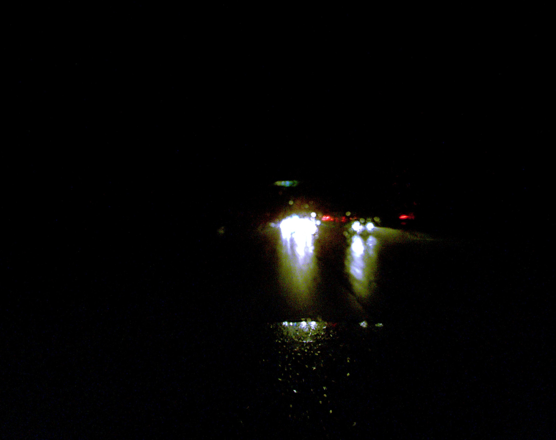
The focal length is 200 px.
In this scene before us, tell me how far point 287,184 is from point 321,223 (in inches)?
1535

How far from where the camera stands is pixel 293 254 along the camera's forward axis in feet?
30.9

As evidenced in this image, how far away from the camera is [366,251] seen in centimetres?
962

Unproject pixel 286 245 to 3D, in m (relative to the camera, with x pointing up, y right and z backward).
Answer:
(-1.50, 0.51, -12.93)

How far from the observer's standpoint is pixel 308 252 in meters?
9.61

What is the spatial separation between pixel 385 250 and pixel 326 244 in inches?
139

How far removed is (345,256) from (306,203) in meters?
6.43

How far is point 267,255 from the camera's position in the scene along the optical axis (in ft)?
30.7

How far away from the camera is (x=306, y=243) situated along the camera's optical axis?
13.1m

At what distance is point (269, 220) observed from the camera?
57.9 m

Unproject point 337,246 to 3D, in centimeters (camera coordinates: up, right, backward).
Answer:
(-143, 336, -1132)

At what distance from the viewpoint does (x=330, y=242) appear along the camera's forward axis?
13.5 metres

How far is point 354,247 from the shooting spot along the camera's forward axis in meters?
10.9

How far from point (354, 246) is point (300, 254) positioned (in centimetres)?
382

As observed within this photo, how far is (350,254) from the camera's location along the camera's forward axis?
29.1 ft

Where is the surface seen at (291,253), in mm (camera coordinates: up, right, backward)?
(-1555, 628, -9612)
